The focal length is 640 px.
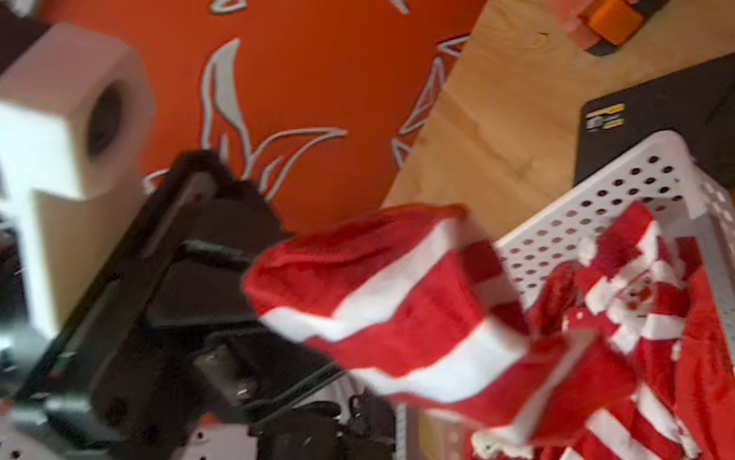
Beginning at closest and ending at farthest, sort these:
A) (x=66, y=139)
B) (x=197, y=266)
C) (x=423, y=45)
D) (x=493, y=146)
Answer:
(x=66, y=139) < (x=197, y=266) < (x=493, y=146) < (x=423, y=45)

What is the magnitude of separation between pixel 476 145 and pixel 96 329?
541mm

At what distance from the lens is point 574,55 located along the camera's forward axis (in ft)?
1.95

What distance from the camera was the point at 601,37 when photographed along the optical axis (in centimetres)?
52.4

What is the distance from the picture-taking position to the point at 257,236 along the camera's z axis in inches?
9.13

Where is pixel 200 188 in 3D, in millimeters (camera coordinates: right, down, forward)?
(-51, -14, 227)

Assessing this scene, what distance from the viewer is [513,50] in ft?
2.26

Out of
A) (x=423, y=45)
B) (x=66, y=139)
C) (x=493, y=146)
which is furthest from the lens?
(x=423, y=45)

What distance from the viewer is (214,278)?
221mm

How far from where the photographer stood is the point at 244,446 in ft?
1.85

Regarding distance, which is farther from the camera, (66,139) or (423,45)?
(423,45)

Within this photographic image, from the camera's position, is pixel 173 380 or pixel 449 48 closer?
pixel 173 380

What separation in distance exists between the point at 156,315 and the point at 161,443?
0.04 m

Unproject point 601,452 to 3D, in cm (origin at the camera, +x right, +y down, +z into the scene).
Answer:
(14.3, 12.7, 38.5)

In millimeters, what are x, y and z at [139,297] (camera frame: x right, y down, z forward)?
(-63, 17, 212)

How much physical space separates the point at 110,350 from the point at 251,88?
0.62 meters

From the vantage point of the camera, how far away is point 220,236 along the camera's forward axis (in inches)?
8.85

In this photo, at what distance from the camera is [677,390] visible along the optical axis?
1.140ft

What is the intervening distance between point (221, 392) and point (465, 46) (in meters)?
0.70

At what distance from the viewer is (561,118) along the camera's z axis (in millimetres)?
583

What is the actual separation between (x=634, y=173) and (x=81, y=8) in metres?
0.57

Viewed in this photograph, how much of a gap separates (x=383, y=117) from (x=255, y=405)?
653 mm
